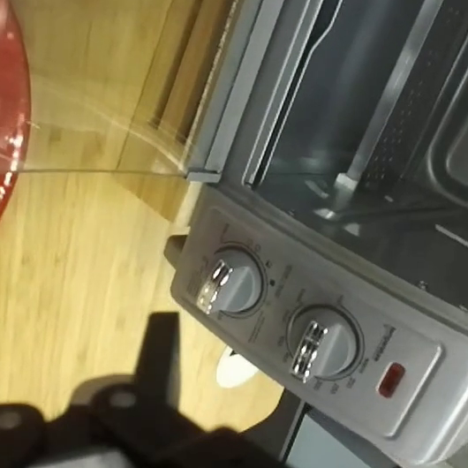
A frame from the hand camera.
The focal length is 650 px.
Prompt: Quick check: width of the top knob at (230, 292)? Use mm. A rough figure will do. Say it as you would aloud.
Response: thirty-one millimetres

